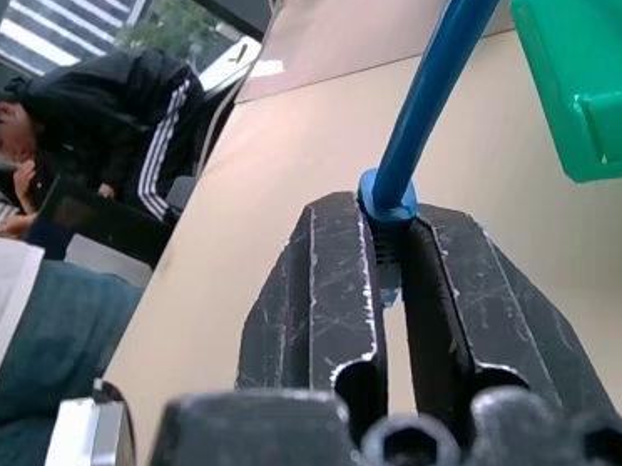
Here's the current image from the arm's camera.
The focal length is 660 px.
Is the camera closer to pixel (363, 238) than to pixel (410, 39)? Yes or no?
yes
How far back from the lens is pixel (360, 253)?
7.8 cm
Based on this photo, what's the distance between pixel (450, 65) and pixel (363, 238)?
2.3 cm
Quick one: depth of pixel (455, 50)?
7.3 cm
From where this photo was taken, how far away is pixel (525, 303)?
7.0 cm
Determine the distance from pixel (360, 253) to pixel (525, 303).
1.9 cm
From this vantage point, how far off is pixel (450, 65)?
7.5 cm
